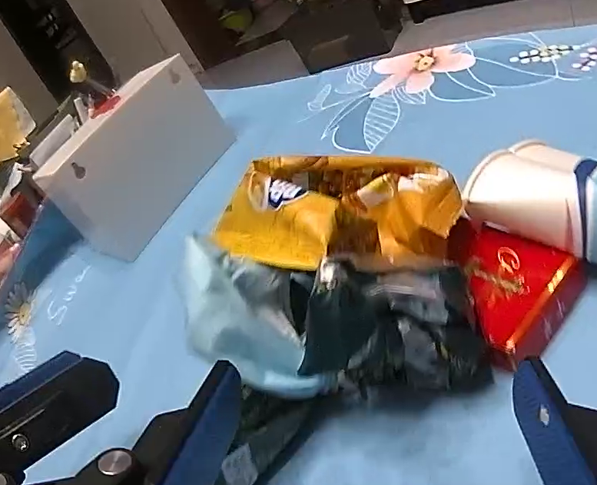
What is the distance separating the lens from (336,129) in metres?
0.41

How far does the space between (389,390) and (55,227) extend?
0.45 metres

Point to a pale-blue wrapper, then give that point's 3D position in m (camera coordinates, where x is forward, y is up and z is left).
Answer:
[235, 313], at (0.178, -0.027, 0.024)

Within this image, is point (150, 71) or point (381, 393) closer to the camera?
point (381, 393)

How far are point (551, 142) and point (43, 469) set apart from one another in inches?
17.13

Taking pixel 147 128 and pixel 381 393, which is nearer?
pixel 381 393

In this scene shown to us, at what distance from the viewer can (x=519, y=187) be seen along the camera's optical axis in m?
0.19

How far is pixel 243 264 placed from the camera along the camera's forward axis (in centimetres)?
19.8

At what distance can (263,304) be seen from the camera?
0.607 ft

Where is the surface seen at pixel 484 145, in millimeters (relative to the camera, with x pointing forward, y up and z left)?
(297, 66, -123)

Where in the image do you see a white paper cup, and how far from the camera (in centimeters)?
[581,202], 16.6 centimeters

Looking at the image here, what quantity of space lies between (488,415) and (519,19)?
1552 mm

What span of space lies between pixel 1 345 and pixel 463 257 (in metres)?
0.53

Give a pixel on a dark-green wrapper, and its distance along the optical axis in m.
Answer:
[396, 341], 0.160 m

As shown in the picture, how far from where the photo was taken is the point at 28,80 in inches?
132.61

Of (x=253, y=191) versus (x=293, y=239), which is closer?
(x=293, y=239)

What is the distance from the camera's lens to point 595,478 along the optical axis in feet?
0.21

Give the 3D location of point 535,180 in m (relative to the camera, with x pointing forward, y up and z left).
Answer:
(0.183, 0.027, -0.100)

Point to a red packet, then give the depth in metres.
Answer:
(515, 290), 0.185 metres

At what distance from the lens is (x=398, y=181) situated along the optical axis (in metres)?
0.21

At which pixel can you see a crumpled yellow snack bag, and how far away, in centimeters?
[335, 206], 18.4 centimeters

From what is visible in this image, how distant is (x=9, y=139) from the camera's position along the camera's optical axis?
68.2 centimetres
